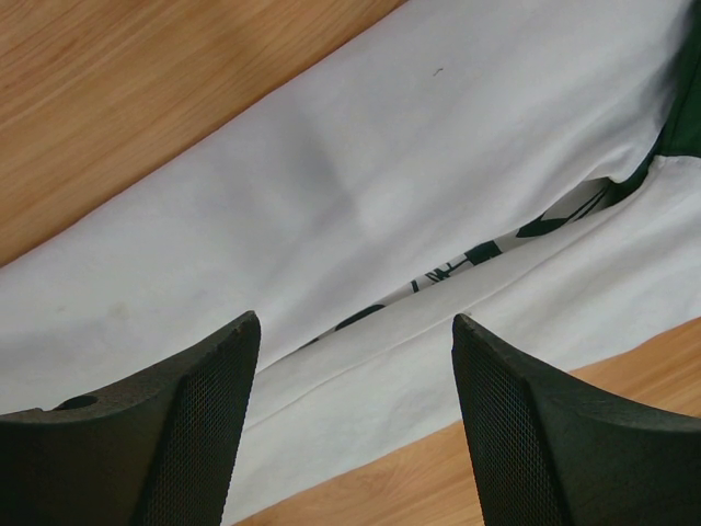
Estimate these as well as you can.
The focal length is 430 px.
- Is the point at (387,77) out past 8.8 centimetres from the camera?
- Yes
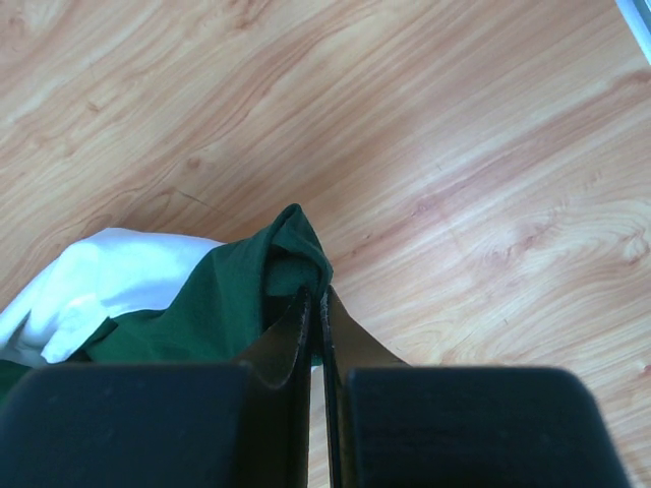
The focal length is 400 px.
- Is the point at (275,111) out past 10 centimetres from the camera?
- Yes
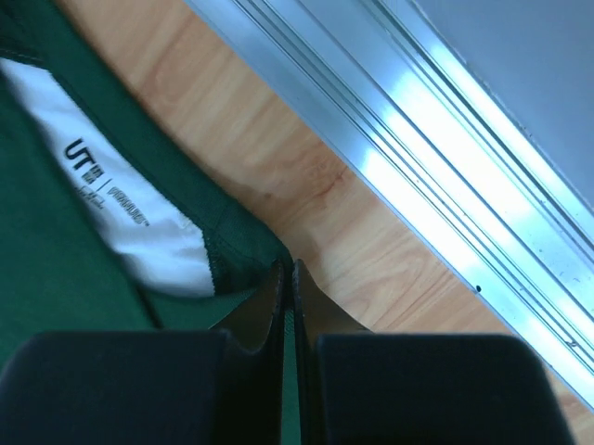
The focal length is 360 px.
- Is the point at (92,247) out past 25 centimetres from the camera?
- No
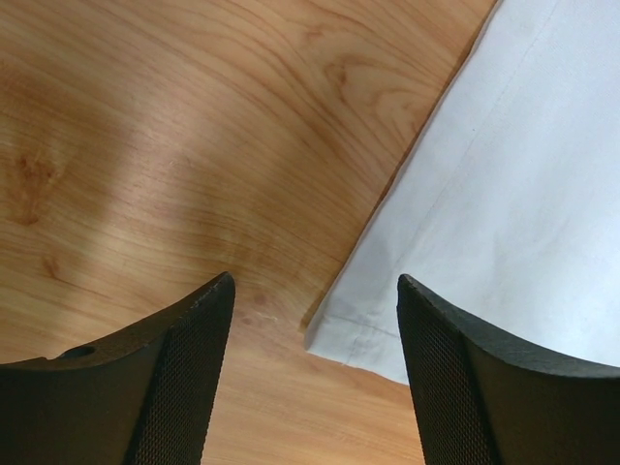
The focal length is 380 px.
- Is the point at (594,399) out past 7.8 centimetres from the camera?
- No
